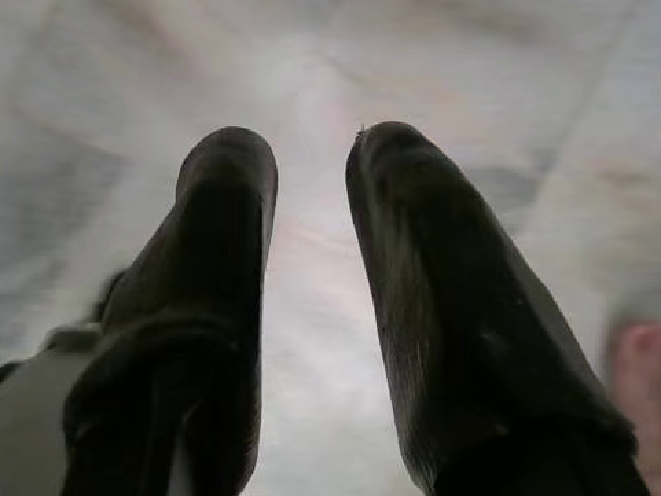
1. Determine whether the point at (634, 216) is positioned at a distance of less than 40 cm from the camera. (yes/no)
no
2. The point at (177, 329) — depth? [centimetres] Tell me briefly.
About 10 cm.
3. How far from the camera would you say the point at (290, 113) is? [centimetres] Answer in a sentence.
The depth is 63 cm.
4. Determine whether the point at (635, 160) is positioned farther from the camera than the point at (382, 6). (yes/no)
yes
